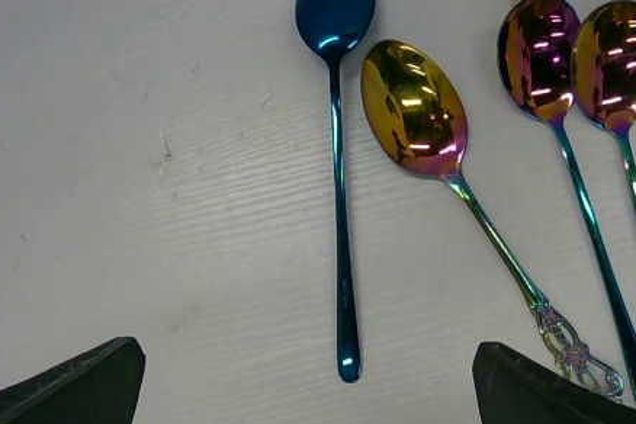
Q1. Quick one: depth of the blue spoon @ (336, 3)? Round it.
A1. Around 27 cm.

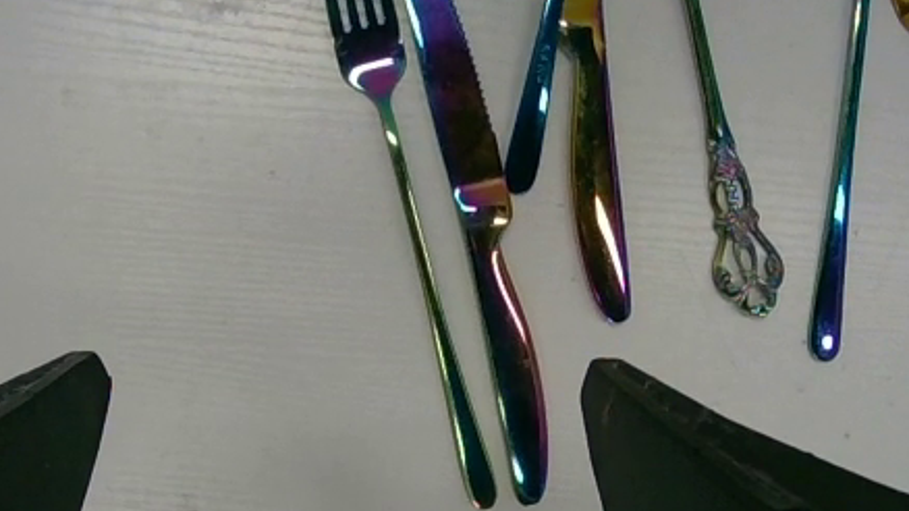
Q2. Quick one: depth of the fork @ (370, 48)? Round it.
A2. Around 28 cm.

